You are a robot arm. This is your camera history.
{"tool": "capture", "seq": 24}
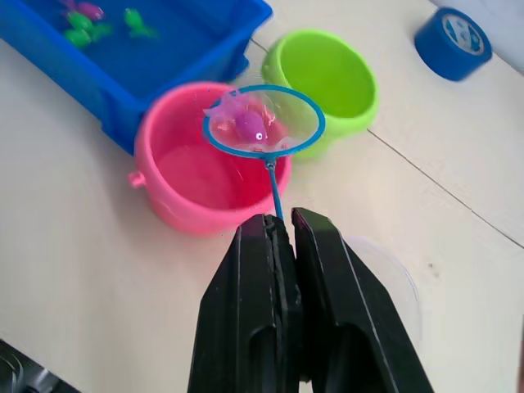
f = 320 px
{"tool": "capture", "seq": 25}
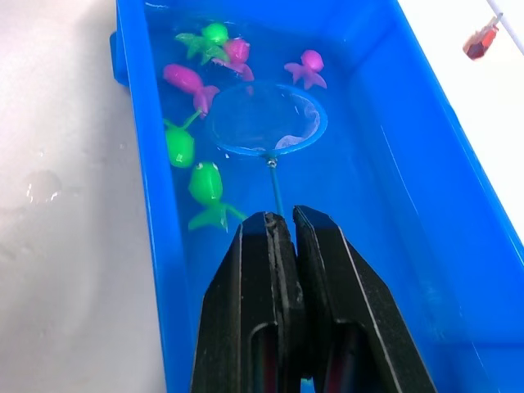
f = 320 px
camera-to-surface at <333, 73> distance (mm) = 262
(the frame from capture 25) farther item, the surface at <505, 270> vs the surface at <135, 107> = surface at <505, 270>
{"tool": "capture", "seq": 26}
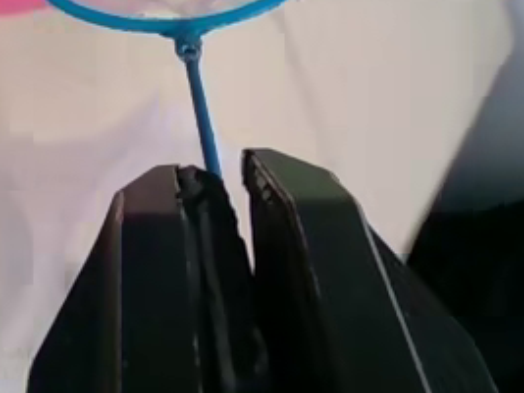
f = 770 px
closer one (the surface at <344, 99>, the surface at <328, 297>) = surface at <328, 297>
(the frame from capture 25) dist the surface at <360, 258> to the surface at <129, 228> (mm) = 137
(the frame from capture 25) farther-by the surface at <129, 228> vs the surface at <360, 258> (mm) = 102
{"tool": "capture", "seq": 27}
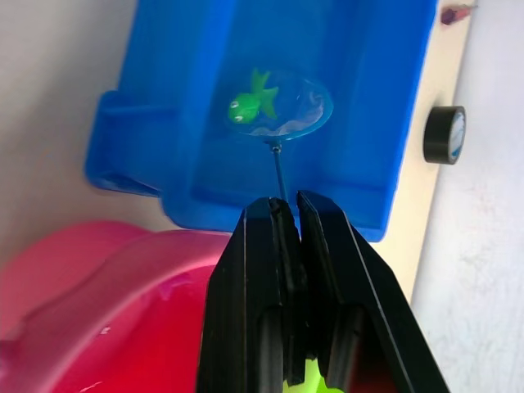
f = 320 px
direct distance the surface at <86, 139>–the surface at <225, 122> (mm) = 81
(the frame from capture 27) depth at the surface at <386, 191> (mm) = 219
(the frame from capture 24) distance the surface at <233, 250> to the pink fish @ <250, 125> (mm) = 143
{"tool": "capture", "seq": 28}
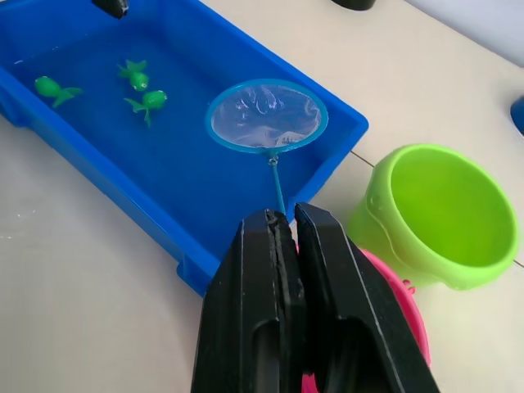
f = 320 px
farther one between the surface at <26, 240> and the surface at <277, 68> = surface at <277, 68>
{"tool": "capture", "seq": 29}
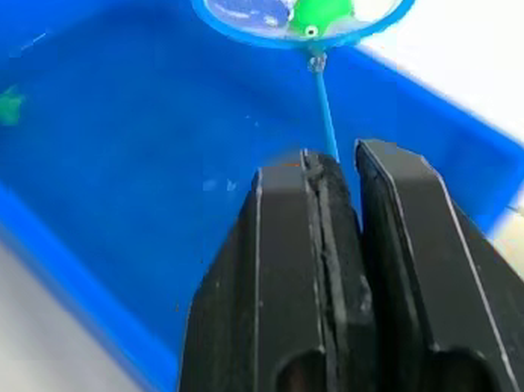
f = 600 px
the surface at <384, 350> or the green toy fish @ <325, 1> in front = surface at <384, 350>
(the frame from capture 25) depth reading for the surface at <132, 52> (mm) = 140
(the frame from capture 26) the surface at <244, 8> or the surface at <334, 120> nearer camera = surface at <244, 8>
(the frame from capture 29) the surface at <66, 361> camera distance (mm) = 275
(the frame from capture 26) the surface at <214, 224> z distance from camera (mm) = 78
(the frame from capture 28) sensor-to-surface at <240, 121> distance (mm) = 225
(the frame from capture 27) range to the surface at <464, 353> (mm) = 560
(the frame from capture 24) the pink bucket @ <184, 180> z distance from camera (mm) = 290
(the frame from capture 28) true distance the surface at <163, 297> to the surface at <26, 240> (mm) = 115
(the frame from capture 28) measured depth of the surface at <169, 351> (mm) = 235
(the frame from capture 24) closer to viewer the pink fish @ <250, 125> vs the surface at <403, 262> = pink fish @ <250, 125>
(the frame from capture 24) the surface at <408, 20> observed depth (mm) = 536
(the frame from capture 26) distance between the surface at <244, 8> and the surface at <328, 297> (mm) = 125
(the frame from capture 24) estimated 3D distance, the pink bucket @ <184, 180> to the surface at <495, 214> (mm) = 410
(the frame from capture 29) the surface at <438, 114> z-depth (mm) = 286
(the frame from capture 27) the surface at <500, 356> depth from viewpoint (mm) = 529
